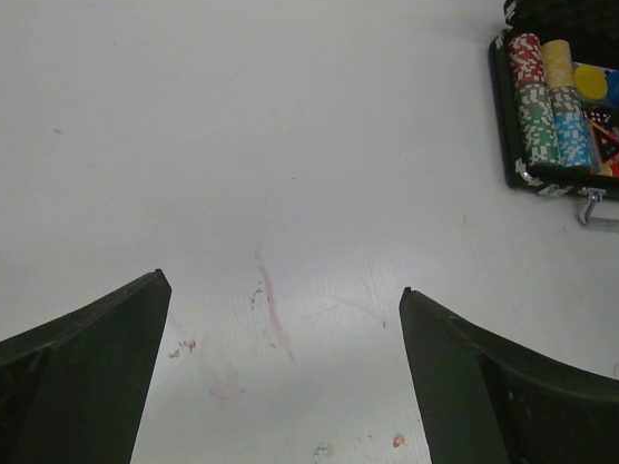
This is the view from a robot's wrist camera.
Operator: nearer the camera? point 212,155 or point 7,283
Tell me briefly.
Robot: Point 7,283 is nearer the lens.
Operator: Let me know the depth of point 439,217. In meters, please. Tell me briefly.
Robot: 0.484 m, roughly.
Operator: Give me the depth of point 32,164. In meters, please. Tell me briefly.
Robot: Looks like 0.384 m.
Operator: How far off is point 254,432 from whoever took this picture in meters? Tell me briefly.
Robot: 0.367 m or so.
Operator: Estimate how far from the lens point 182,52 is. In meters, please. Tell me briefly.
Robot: Maybe 0.460 m.
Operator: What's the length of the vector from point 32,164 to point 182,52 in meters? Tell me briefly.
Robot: Estimated: 0.188 m.
